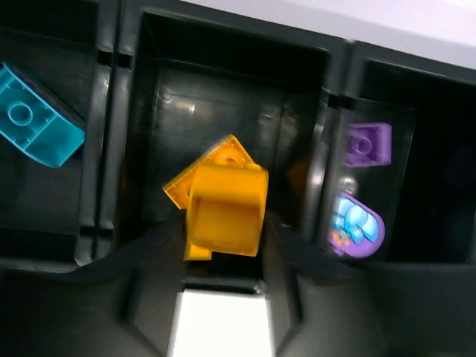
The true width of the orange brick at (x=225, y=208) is 3.2 centimetres.
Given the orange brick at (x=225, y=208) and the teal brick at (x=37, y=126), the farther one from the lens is the teal brick.
